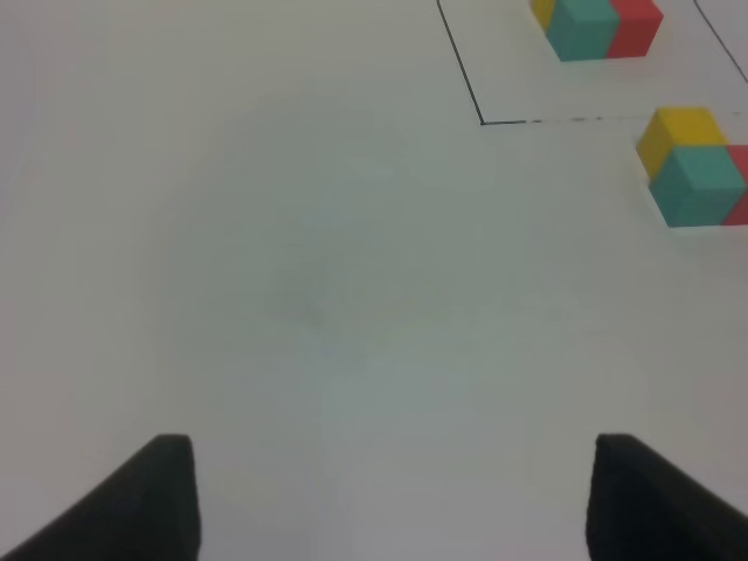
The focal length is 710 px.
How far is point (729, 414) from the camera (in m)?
0.40
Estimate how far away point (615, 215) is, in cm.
48.5
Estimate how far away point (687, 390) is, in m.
0.40
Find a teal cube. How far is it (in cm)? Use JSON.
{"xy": [697, 187], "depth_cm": 45.7}
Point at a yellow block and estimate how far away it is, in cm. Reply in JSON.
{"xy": [673, 125], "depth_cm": 49.0}
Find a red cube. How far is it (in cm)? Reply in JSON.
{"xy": [635, 26], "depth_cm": 56.8}
